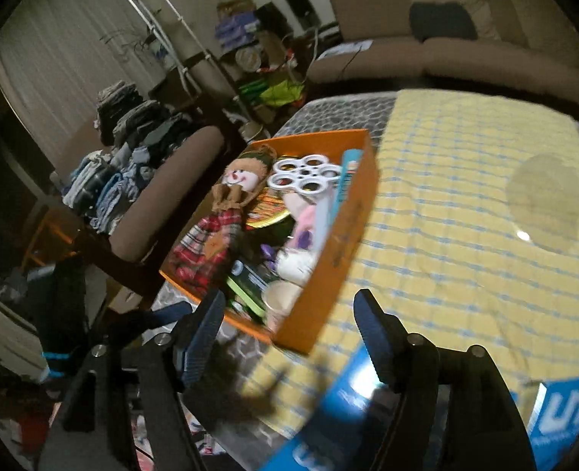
Q: the camera and the white paint palette @ column 309, row 173 less than 70 cm apart? (yes/no)
A: yes
Q: Which is nearer in depth, the spot at pixel column 338, row 308 or the padded chair @ column 168, row 200?
A: spot at pixel column 338, row 308
Q: What is the Euclidean distance between the white paint palette @ column 309, row 173 and the padded chair @ column 168, row 200 in cm? Digits only.
A: 70.8
